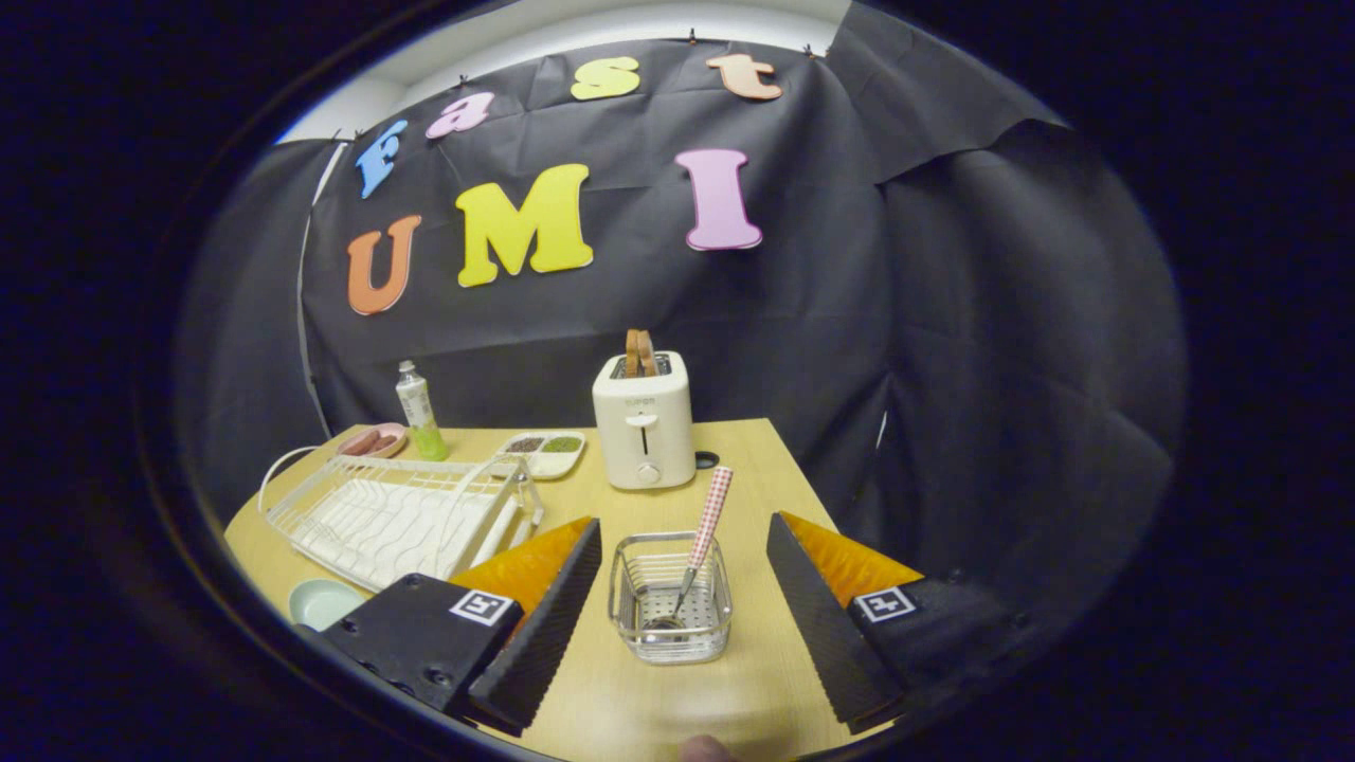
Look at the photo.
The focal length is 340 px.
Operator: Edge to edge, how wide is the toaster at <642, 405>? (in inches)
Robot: Approximately 4.6 in
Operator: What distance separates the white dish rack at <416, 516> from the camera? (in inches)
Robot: Approximately 12.5 in
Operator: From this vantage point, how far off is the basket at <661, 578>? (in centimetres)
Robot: Approximately 25.8 cm
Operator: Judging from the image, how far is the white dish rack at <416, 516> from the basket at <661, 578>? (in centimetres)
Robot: Approximately 35.0 cm
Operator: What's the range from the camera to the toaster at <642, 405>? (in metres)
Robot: Approximately 0.396 m
